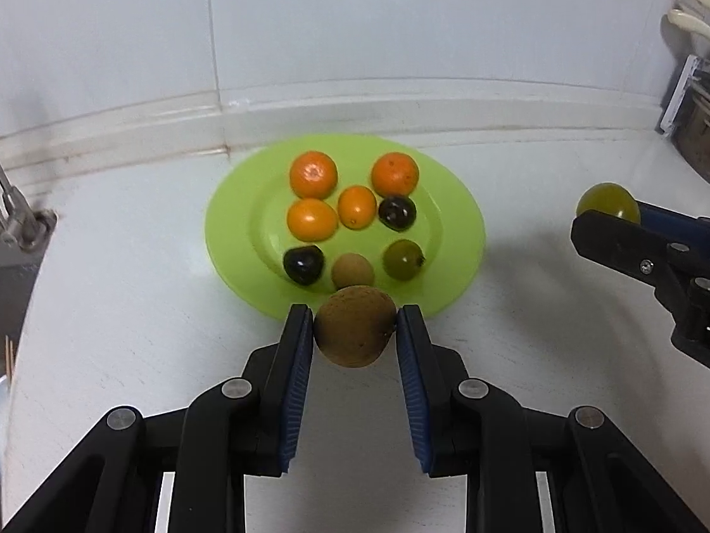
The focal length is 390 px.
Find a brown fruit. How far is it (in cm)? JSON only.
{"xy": [356, 317], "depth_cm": 11.1}
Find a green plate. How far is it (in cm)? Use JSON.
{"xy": [247, 237], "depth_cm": 28.6}
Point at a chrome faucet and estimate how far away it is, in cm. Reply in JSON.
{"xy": [26, 229], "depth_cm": 27.8}
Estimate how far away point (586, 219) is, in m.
0.128
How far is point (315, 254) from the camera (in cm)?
26.0
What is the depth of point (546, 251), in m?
0.312
